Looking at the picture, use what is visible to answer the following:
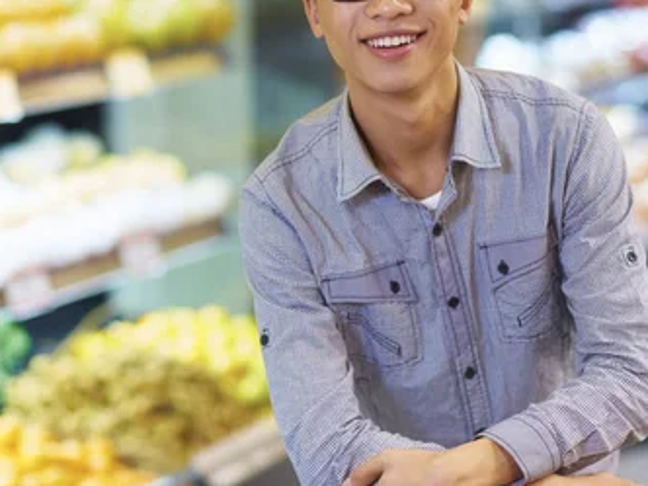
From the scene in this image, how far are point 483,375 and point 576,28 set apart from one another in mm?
4896

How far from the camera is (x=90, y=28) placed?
358 cm

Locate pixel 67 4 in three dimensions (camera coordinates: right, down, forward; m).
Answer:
(-0.69, -0.64, 3.72)

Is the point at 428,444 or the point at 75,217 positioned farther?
the point at 75,217

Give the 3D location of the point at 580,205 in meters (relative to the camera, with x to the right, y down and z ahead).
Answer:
(0.35, -0.05, 1.89)

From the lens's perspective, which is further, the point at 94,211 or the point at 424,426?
the point at 94,211

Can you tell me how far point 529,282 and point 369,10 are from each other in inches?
17.7

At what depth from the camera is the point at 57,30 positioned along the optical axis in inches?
138

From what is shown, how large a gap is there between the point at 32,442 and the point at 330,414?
1.71 m

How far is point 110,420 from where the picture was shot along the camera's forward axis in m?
3.47

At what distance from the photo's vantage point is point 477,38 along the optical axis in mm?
4257

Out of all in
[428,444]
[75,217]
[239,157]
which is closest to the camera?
[428,444]

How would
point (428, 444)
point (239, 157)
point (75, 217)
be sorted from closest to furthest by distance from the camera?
point (428, 444) < point (75, 217) < point (239, 157)

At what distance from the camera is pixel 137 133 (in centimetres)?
430

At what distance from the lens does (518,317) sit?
1951 millimetres

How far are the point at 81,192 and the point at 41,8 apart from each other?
504 mm

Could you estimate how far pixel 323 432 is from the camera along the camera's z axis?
181 centimetres

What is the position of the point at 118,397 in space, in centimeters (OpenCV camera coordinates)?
(-52, 39, 354)

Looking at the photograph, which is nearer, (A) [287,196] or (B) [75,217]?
(A) [287,196]

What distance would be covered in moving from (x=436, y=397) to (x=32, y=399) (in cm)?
180

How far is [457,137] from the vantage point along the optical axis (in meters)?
1.89

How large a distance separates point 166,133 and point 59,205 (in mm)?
781

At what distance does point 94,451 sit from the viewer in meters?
3.36
